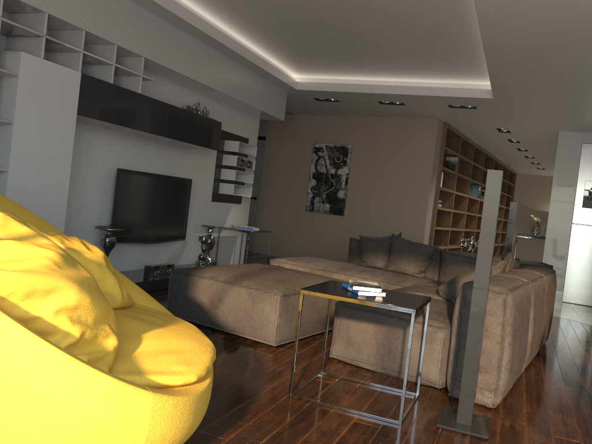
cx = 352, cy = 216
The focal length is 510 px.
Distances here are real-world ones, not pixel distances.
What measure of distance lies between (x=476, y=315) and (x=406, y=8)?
9.18 ft

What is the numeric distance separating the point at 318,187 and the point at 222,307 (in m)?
5.12

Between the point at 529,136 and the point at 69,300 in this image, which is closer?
the point at 69,300

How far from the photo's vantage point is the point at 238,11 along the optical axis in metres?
4.73

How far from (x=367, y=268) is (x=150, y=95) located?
110 inches

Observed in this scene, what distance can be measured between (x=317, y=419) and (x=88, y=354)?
1199 mm

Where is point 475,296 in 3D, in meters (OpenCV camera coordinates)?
(0.60, 0.39, 2.48)

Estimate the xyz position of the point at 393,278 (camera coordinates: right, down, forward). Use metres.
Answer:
(0.39, 0.57, 4.69)

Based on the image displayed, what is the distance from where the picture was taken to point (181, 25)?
472 centimetres

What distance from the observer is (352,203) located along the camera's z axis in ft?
27.1

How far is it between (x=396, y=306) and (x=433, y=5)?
8.88 ft

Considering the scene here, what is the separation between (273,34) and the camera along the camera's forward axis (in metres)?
5.28

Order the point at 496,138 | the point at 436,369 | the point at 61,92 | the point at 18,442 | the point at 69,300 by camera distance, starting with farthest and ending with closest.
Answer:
the point at 496,138 → the point at 61,92 → the point at 436,369 → the point at 69,300 → the point at 18,442

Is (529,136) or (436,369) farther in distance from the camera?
(529,136)

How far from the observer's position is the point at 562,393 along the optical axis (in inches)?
126

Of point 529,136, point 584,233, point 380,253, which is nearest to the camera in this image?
point 380,253

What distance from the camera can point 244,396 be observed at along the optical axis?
255 cm

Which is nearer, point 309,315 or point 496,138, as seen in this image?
point 309,315

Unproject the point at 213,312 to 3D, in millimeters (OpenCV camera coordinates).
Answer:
(-986, 678, 3608)

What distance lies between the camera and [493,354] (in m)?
2.78

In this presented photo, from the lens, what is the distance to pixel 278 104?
6.90 metres

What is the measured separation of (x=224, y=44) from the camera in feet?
17.0

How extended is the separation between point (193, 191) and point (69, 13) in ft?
8.39
